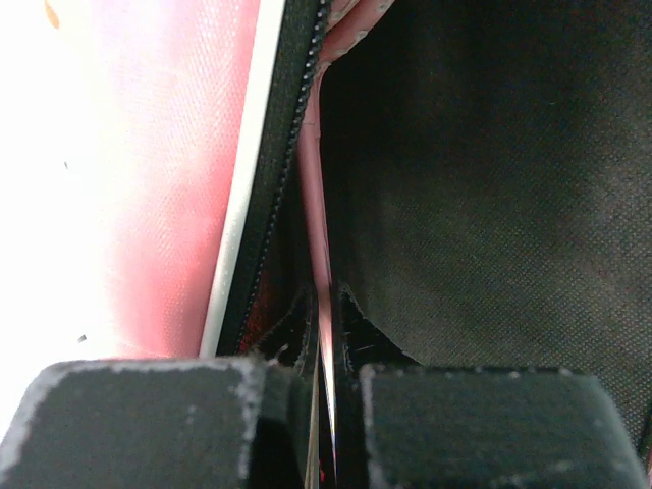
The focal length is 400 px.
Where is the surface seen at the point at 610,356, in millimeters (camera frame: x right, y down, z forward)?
(96, 39, 131)

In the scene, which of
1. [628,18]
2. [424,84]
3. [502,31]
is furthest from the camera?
[424,84]

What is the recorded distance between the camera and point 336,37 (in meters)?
0.112

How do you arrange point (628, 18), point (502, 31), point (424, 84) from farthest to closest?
point (424, 84), point (502, 31), point (628, 18)

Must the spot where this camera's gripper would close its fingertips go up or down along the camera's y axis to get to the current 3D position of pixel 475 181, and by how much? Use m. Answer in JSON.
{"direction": "up", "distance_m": 0.039}

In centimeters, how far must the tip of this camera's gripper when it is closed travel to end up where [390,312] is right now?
5.4

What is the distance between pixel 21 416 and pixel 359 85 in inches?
6.05

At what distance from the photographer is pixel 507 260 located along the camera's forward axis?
0.146 meters

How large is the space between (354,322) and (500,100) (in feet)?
0.287

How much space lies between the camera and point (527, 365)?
151 millimetres

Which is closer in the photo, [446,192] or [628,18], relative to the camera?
[628,18]

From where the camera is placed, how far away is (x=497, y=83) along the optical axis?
128 millimetres

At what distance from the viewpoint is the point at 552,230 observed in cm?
13.3

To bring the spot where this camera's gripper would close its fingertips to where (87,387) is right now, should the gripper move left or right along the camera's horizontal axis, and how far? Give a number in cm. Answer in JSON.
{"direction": "left", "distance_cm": 1.9}

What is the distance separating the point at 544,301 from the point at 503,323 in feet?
0.062

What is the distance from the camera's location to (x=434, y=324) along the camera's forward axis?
17.6 cm

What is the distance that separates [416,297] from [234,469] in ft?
0.514

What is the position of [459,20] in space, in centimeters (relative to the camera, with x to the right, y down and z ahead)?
(4.3, -7.2, 13.0)

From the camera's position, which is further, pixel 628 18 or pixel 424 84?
pixel 424 84

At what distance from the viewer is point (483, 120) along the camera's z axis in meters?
0.134

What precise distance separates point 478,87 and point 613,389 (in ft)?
0.371

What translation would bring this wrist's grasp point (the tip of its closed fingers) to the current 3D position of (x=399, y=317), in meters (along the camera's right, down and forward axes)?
(0.035, 0.019, 0.038)

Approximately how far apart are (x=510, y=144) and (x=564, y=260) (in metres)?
0.044

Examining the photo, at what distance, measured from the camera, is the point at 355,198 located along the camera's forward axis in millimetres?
175

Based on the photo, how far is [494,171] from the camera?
0.453 feet

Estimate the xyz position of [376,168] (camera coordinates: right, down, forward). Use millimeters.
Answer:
(20, -30, 165)
